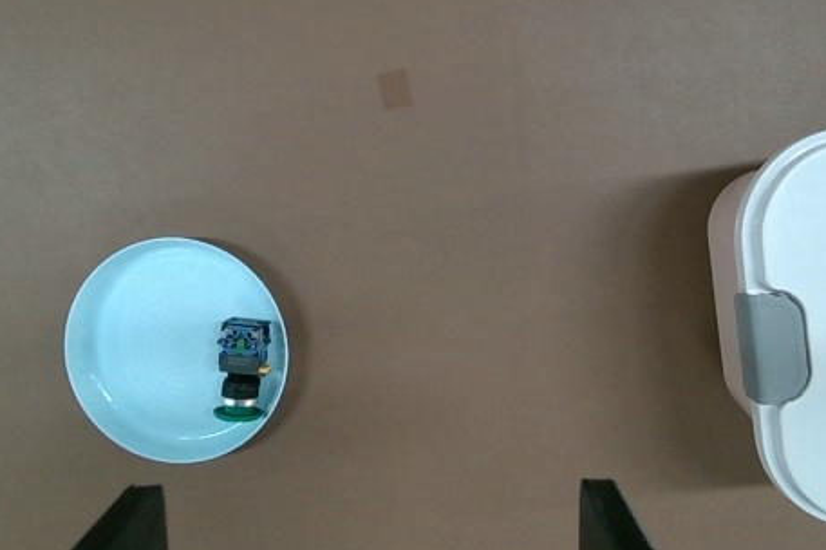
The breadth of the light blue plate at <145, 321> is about 18.4 cm.
